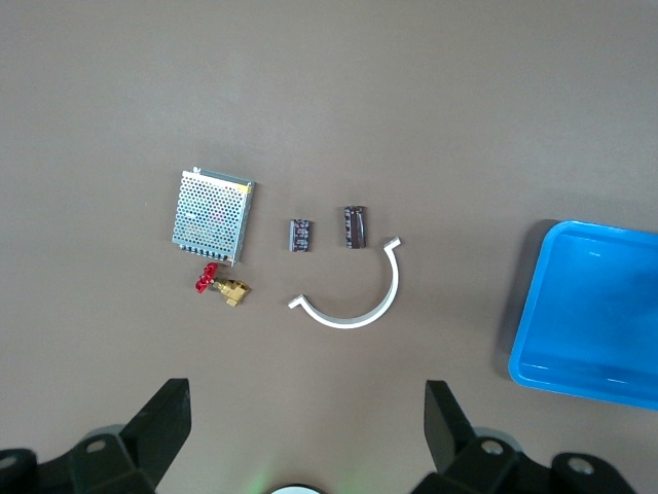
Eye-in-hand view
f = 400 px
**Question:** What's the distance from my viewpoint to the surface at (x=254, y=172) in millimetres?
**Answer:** The surface at (x=254, y=172) sits about 609 mm away.

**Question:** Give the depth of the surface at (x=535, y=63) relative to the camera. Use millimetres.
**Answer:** It's 556 mm away.

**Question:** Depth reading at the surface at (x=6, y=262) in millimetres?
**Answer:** The depth is 660 mm.

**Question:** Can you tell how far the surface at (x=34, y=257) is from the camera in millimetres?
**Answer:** The surface at (x=34, y=257) sits about 656 mm away.

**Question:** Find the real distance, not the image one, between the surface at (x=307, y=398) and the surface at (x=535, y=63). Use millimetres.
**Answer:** Roughly 622 mm.

